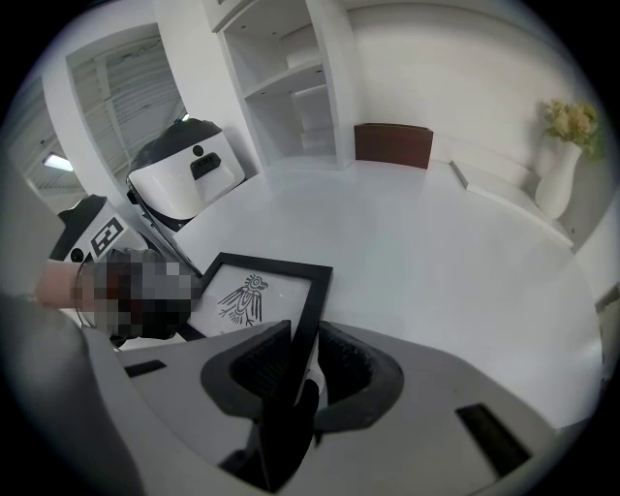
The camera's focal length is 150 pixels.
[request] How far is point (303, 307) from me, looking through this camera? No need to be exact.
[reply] The depth is 13 cm.
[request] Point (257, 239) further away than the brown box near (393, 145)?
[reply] no
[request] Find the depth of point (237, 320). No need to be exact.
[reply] Around 13 cm.
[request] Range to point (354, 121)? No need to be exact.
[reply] 31 cm or so.
